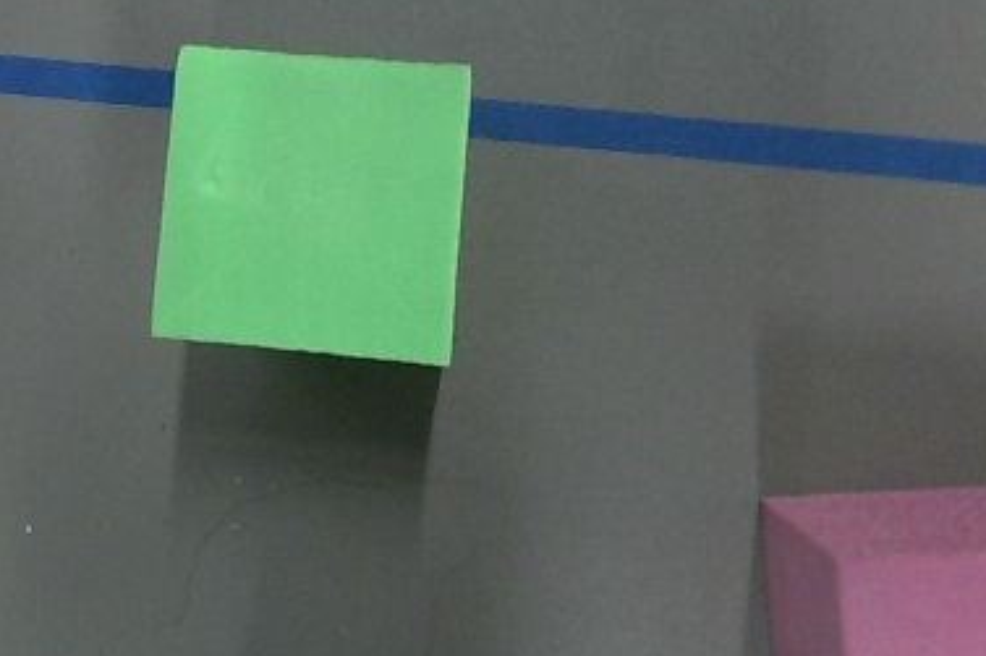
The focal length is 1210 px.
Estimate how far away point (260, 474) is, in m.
0.281
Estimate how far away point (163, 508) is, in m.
0.282
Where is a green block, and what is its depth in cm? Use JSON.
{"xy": [315, 168], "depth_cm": 22.3}
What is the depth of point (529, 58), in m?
0.282
